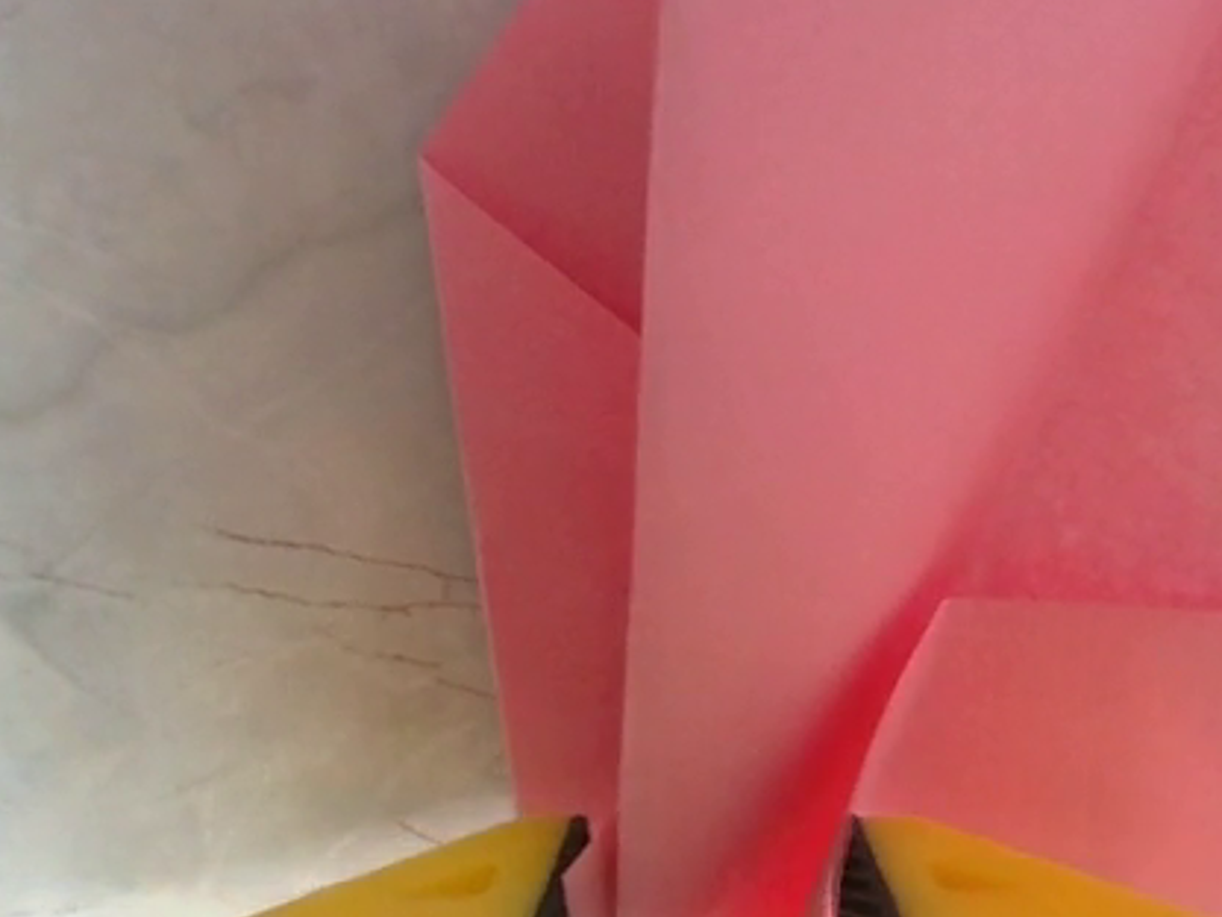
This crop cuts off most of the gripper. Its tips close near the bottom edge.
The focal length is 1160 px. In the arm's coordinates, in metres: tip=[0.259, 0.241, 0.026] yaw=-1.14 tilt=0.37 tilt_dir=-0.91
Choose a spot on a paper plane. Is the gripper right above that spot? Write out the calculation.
Paper plane: pixel (947, 171)
Spot straight below the gripper: (715, 874)
Error right in the picture ≈ 0.023 m
Error up in the picture ≈ 0.053 m
Picture right, in the arm's axes = (cos(yaw), sin(yaw)) = (cos(-1.14), sin(-1.14)) = (0.418, -0.909)
Picture up, in the arm's axes = (-sin(yaw), cos(yaw)) = (0.909, 0.418)
Move = error right · picture right + error up · picture up = 0.023 · (0.418, -0.909) + 0.053 · (0.909, 0.418) = (0.058, 0.001) m
Target = tip + move = (0.259, 0.241) + (0.058, 0.001) = (0.317, 0.242) m
Length of the move = √(0.058² + 0.001²) = 0.058 m
Lined up (within 0.02 m)? 0.058 ≥ 0.02, so no
